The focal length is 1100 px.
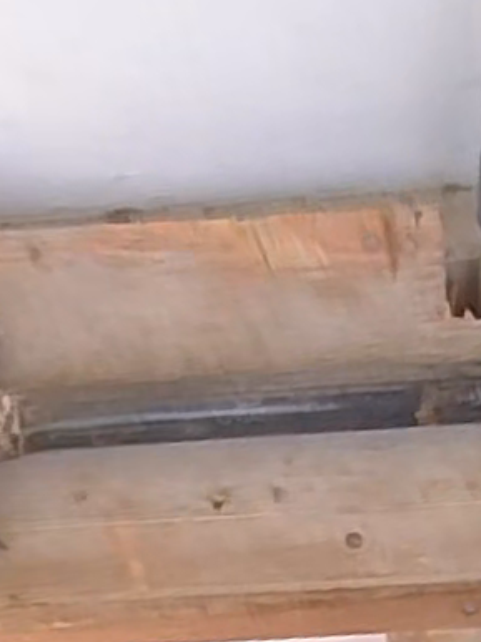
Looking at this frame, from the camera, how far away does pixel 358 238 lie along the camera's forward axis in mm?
503

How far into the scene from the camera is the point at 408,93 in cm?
51.6

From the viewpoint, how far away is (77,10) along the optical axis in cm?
48.6

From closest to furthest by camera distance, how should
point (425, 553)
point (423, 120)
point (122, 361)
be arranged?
point (425, 553) < point (122, 361) < point (423, 120)

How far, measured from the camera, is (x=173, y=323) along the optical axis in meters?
0.490

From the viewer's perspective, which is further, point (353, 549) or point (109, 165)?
point (109, 165)

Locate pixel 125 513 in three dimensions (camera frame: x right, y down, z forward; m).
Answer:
(-0.046, 0.076, 0.438)

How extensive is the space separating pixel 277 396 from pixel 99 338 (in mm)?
96

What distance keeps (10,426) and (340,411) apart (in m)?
0.129

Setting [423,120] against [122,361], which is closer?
[122,361]

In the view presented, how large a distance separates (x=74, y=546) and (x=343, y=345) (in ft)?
0.460

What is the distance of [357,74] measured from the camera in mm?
511

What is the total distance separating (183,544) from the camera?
42.9 cm

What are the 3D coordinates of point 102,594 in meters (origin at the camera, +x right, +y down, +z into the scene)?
(-0.054, 0.106, 0.425)

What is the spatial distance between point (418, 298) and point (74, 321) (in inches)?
5.91

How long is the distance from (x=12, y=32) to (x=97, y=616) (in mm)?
244

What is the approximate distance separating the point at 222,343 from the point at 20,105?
0.144m

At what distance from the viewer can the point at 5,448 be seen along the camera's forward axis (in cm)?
44.4

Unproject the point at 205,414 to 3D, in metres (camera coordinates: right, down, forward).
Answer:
(-0.014, 0.037, 0.433)

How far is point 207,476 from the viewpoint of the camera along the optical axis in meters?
0.444

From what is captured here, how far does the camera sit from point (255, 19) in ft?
1.616

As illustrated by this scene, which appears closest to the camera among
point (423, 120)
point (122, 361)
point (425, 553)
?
point (425, 553)

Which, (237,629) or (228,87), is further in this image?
(228,87)
